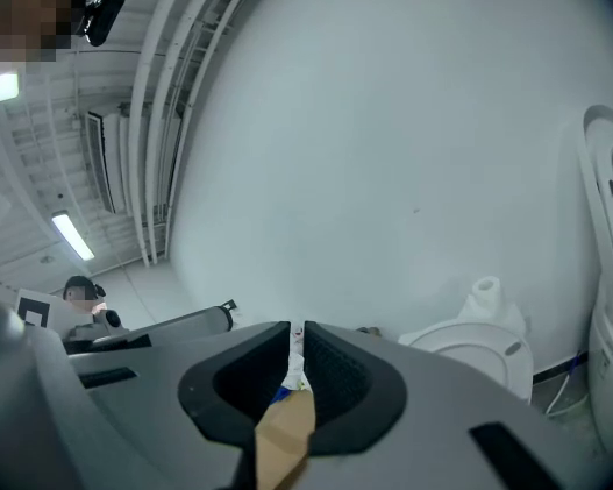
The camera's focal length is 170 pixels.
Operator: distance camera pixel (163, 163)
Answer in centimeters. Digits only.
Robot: 133.1
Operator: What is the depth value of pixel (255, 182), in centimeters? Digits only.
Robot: 91.8
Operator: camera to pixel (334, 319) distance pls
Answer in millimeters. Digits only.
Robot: 912
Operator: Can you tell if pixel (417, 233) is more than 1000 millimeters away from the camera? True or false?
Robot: false
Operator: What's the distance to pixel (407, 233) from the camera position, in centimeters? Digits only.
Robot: 57.5
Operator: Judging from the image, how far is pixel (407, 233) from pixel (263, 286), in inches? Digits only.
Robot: 38.0
